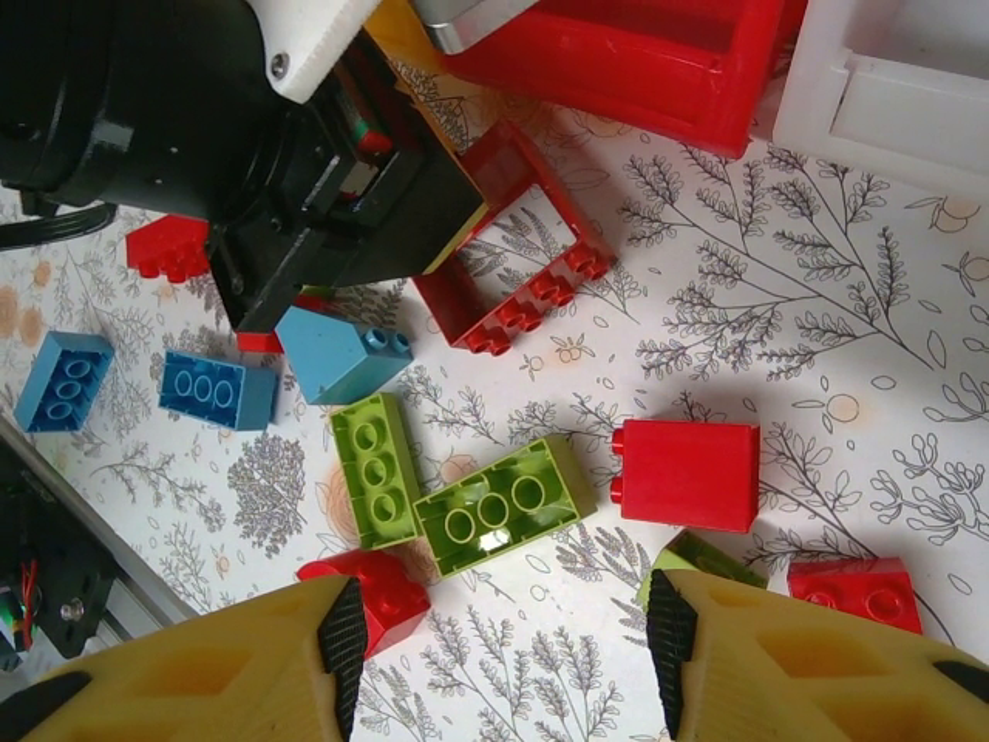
left-right and up-down from the tool axis to the white container located at x=887, y=84 ... right: 99 mm, then up: 74 mm
estimated depth of the blue lego brick located at x=70, y=367 ... 368 mm
lens-to-white container located at x=887, y=84 distance ... 152 mm
range to the lime green brick located at x=368, y=432 from gripper tips ... 187 mm
the blue lego brick located at x=70, y=367 lateral side relative to the gripper ... left
